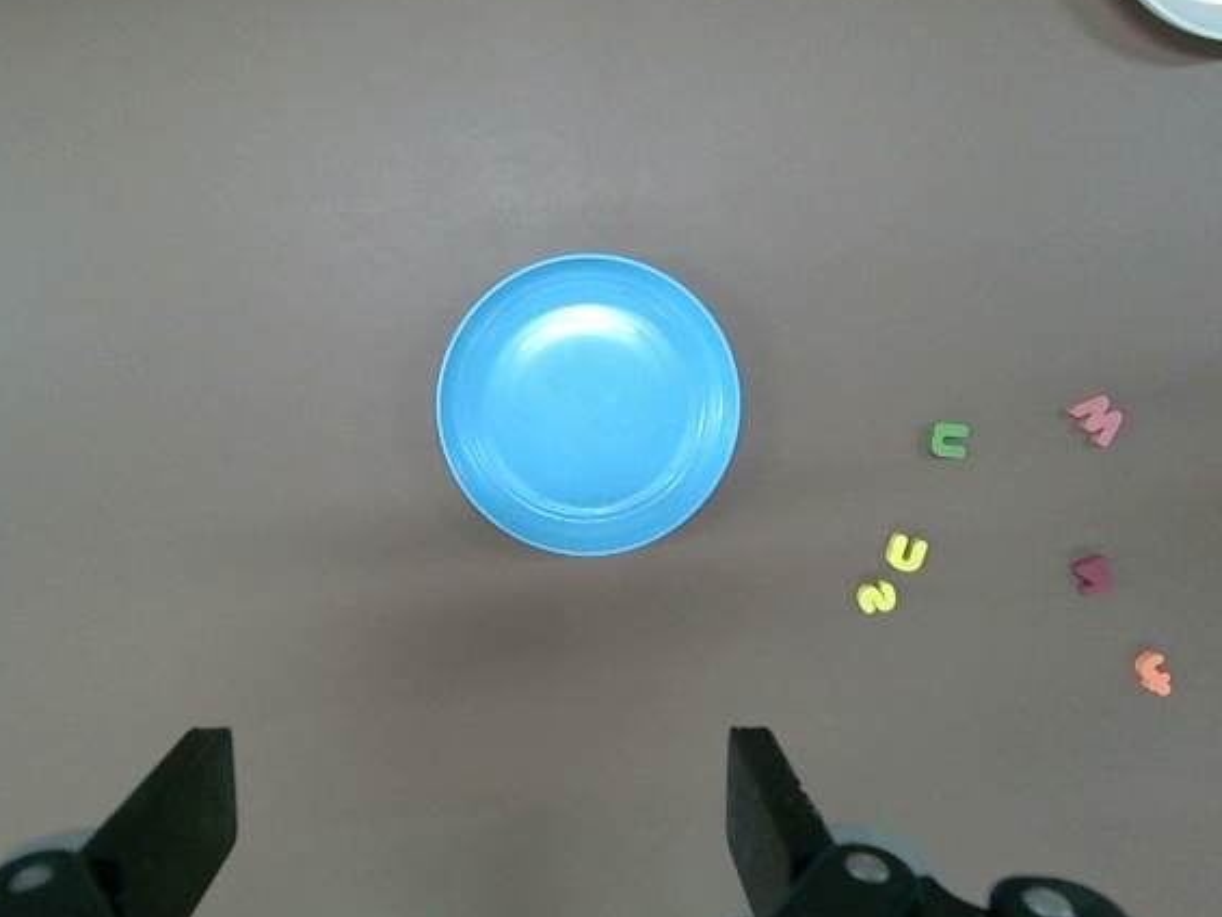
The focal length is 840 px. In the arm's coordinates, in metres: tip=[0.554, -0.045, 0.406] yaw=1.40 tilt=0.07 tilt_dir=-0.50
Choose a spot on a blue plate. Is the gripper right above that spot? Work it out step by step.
Blue plate: pixel (589, 388)
Where the gripper would land: (535, 429)
Offset right in the image ≈ 0.037 m
Offset up in the image ≈ 0.027 m
Image right, in the arm's axes = (cos(yaw), sin(yaw)) = (cos(1.40), sin(1.40)) = (0.170, 0.985)
Image up, in the arm's axes = (-sin(yaw), cos(yaw)) = (-0.985, 0.170)
Move = offset right * image right + offset up * image up = 0.037 * (0.170, 0.985) + 0.027 * (-0.985, 0.170) = (-0.020, 0.041) m
Target = tip + move = (0.554, -0.045) + (-0.020, 0.041) = (0.534, -0.004) m
Length of the move = sqrt((-0.020)^2 + 0.041^2) = 0.046 m
Lined up (within 0.02 m)? 0.046 >= 0.02, so no
